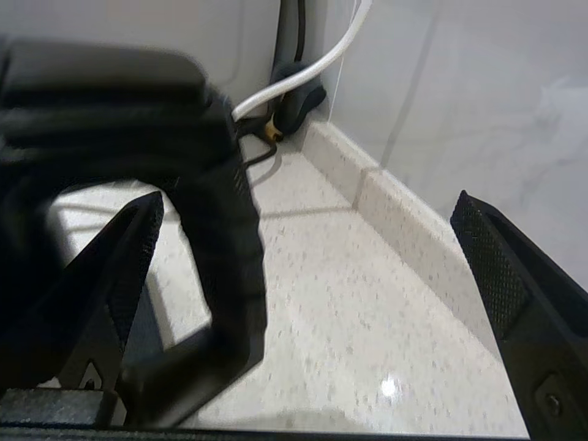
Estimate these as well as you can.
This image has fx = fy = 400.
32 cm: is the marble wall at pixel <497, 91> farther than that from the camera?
no
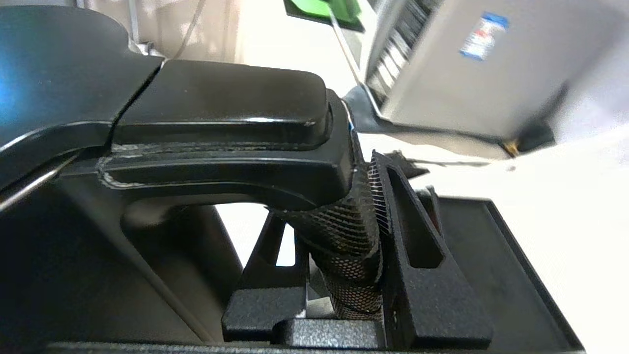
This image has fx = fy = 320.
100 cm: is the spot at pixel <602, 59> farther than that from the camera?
no
